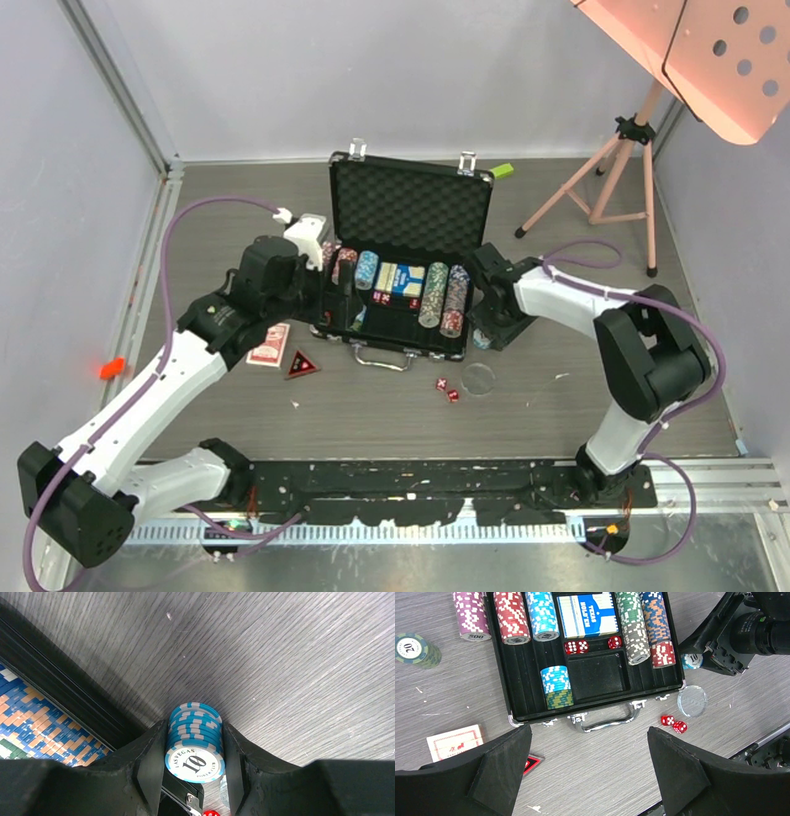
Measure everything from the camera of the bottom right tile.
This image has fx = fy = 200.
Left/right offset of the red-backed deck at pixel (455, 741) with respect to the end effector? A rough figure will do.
7 in left
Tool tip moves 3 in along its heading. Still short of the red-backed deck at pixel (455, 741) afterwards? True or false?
false
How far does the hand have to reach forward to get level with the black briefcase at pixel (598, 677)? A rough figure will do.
around 7 in
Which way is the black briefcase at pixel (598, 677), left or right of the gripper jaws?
right
